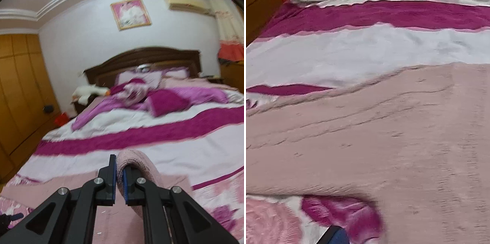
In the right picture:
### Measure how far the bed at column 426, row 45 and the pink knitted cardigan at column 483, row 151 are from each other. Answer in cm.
21

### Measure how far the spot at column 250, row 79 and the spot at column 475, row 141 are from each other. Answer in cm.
36

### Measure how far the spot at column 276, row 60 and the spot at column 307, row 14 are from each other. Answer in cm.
25

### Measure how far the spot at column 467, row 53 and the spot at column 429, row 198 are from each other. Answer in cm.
23

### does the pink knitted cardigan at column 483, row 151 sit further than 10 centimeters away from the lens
yes

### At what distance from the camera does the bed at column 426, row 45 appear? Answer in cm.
35

